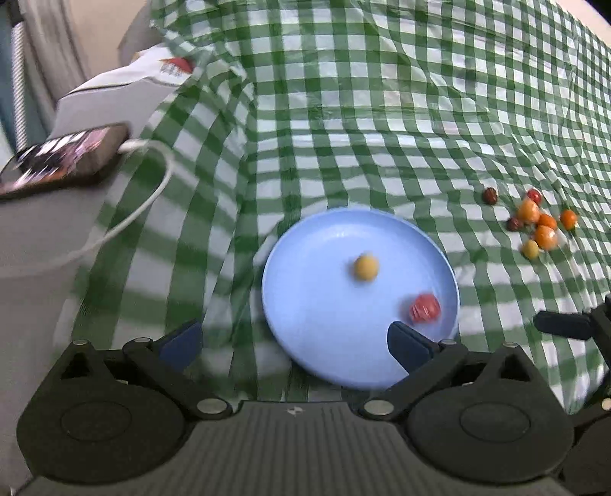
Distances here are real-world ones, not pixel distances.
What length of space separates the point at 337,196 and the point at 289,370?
0.231m

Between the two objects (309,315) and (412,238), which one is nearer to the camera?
(309,315)

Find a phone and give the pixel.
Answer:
(57, 160)

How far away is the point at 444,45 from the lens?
41.5 centimetres

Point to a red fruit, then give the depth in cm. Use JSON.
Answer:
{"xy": [425, 308], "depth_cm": 25.4}

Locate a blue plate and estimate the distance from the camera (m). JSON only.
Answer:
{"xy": [313, 298], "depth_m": 0.279}

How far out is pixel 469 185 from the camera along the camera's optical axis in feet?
1.283

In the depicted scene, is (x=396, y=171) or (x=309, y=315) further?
(x=396, y=171)

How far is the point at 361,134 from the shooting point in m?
0.462

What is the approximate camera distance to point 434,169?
16.15 inches

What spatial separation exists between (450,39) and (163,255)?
65.3 centimetres

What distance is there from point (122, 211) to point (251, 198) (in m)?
0.195

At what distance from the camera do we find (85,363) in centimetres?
7.1

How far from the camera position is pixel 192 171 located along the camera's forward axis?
27.8 centimetres

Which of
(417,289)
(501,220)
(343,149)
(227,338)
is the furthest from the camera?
(343,149)

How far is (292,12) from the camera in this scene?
38.2 centimetres

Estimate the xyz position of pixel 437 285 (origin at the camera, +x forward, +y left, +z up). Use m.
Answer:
(0.278, -0.151, -0.034)

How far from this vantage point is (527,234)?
33.3cm

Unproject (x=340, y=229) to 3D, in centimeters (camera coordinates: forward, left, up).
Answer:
(32.3, -5.0, 2.9)

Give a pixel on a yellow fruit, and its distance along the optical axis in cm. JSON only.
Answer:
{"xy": [366, 267], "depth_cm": 27.9}

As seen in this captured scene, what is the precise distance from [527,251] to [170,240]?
1.449 ft
